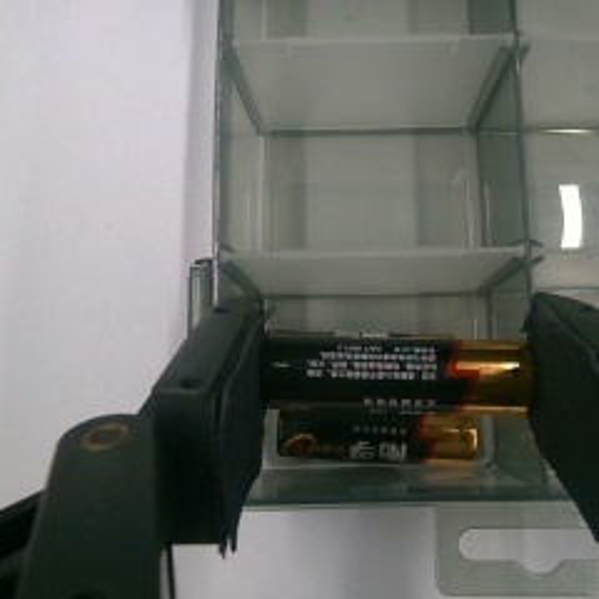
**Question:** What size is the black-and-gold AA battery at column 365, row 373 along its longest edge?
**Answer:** 1.7 inches

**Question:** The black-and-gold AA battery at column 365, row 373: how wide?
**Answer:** 0.5 inches

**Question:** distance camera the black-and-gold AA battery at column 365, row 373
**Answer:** 3.3 inches

